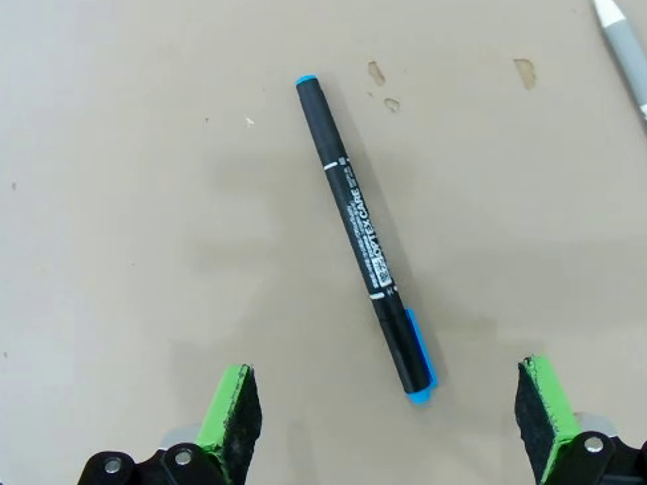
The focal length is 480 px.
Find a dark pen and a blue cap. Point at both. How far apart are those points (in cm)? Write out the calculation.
Dark pen: pixel (403, 335), depth ≈ 18.0 cm
Blue cap: pixel (420, 397), depth ≈ 18.3 cm
Offset in the image plane ≈ 2.7 cm
Depth offset = 18.3 - 18.0 = 0.3 cm
Total distance = √(offset in the image plane² + depth offset²) = √(2.7² + 0.3²) = 2.7 cm
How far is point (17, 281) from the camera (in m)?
0.203
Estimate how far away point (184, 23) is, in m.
0.184
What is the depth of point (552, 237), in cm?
18.0
